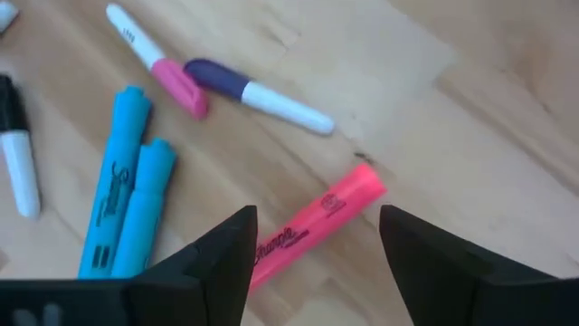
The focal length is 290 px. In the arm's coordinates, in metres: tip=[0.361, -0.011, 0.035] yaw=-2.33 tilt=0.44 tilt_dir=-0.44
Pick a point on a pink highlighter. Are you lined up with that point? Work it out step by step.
Pink highlighter: at (311, 225)
Where the gripper would land: (322, 206)
Offset right in the picture ≈ -0.005 m
Offset up in the picture ≈ -0.009 m
Picture right, in the arm's axes = (cos(yaw), sin(yaw)) = (cos(-2.33), sin(-2.33)) = (-0.688, -0.725)
Picture up, in the arm's axes = (-sin(yaw), cos(yaw)) = (0.725, -0.688)
Move = offset right × picture right + offset up × picture up = -0.005 × (-0.688, -0.725) + (-0.009) × (0.725, -0.688) = (-0.003, 0.010) m
Goal = tip + move = (0.361, -0.011) + (-0.003, 0.010) = (0.358, -0.001) m
Length of the move = √((-0.003)² + 0.010²) = 0.010 m
Lined up (within 0.02 m)? 0.010 < 0.02, so yes
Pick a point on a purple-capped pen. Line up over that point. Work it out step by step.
Purple-capped pen: at (258, 92)
Where the gripper would land: (322, 206)
Offset right in the picture ≈ -0.033 m
Offset up in the picture ≈ 0.058 m
Picture right, in the arm's axes = (cos(yaw), sin(yaw)) = (cos(-2.33), sin(-2.33)) = (-0.688, -0.725)
Picture up, in the arm's axes = (-sin(yaw), cos(yaw)) = (0.725, -0.688)
Move = offset right × picture right + offset up × picture up = -0.033 × (-0.688, -0.725) + 0.058 × (0.725, -0.688) = (0.065, -0.016) m
Goal = tip + move = (0.361, -0.011) + (0.065, -0.016) = (0.426, -0.027) m
Length of the move = √(0.065² + (-0.016)²) = 0.067 m
Lined up before moving (within 0.02 m)? 0.067 ≥ 0.02, so no
